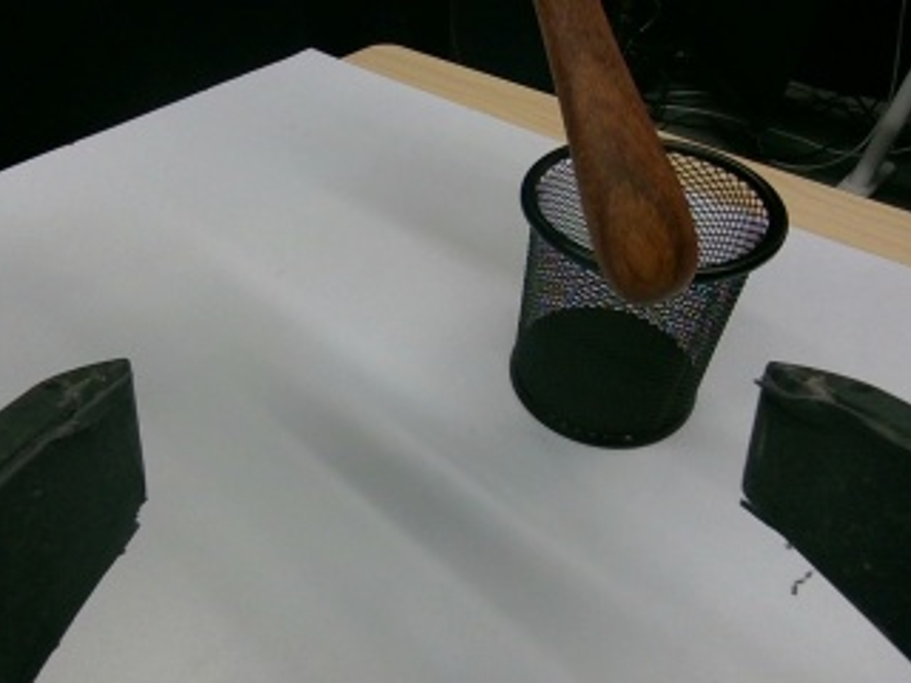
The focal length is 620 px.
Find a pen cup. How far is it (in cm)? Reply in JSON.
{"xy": [610, 357], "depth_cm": 23.1}
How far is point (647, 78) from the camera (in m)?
1.88
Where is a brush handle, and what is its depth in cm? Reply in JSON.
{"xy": [633, 194], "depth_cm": 15.9}
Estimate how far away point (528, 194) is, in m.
0.23
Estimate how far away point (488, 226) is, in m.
0.38
